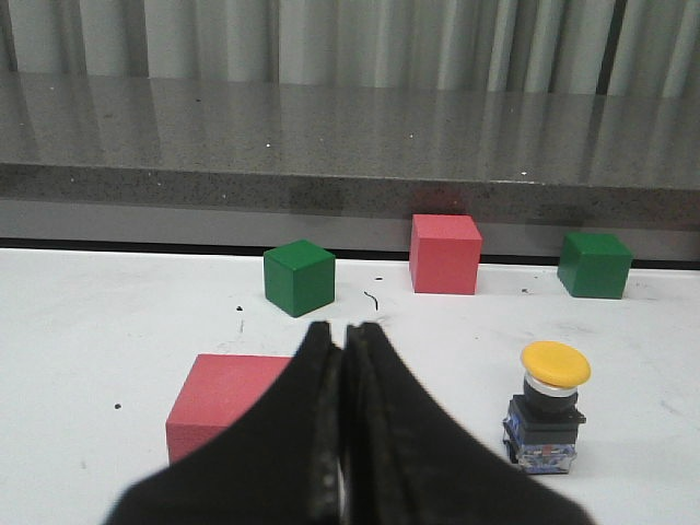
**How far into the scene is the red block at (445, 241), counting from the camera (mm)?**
That's 504 mm.

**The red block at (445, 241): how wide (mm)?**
I'd put it at 65 mm.

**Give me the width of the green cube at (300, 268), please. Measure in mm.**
Best guess: 63 mm.

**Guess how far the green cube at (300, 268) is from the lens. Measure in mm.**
466 mm or so.

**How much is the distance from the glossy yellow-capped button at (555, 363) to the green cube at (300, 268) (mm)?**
230 mm

